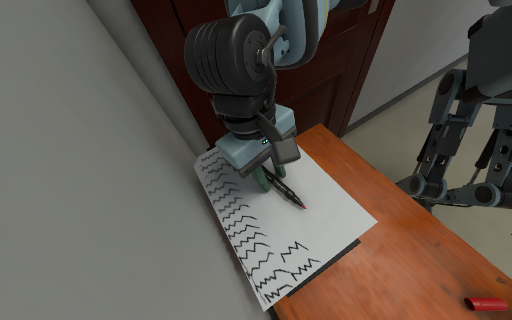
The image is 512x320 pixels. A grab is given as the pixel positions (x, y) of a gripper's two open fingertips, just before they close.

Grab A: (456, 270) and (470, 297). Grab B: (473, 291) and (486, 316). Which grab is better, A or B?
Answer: B

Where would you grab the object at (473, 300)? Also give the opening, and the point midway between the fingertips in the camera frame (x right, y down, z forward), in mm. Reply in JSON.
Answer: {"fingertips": [[475, 289], [493, 318]], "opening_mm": 39, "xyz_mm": [374, 235, 302]}

